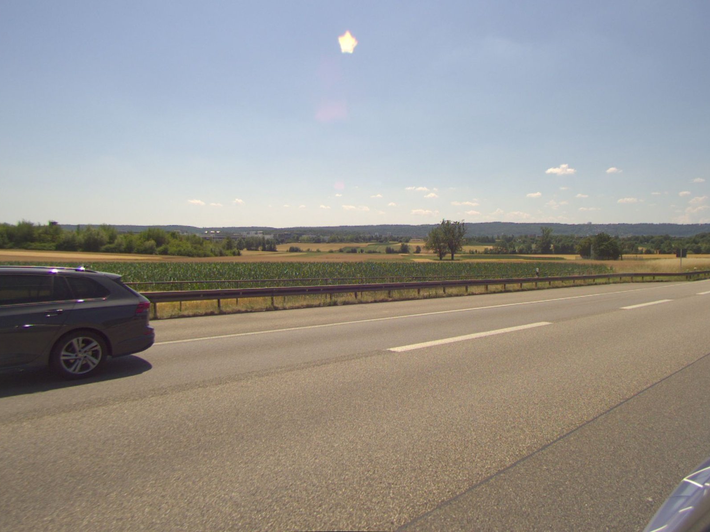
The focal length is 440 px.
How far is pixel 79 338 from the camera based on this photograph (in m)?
5.71

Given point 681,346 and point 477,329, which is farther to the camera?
point 477,329

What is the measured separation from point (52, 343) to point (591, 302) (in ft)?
57.4

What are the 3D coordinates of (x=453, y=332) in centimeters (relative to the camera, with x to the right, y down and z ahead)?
(216, 139, 974)

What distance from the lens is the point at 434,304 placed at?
16.4 metres

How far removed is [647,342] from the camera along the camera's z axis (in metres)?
8.54

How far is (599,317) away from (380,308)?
6440mm

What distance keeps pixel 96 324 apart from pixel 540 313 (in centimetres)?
1203

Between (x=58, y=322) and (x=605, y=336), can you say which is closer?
(x=58, y=322)

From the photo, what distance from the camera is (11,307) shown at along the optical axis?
17.2ft

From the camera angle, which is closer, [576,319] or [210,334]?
[210,334]

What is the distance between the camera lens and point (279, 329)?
10.2 meters

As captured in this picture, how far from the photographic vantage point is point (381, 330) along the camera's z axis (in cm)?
1001

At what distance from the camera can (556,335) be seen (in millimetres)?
9411

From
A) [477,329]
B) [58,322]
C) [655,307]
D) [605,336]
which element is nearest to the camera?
[58,322]

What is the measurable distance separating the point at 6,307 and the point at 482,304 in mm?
14248

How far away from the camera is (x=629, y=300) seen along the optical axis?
59.2 feet

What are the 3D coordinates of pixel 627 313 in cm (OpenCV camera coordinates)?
(823, 137, 1358)

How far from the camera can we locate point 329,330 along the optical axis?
9.87m

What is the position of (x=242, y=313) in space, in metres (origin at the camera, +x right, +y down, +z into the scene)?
(-3.45, 1.41, 13.47)

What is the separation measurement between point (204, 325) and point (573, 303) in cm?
1323

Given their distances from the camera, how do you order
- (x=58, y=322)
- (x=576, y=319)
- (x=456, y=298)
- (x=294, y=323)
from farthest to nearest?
(x=456, y=298) → (x=576, y=319) → (x=294, y=323) → (x=58, y=322)

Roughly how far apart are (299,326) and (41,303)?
5831 millimetres
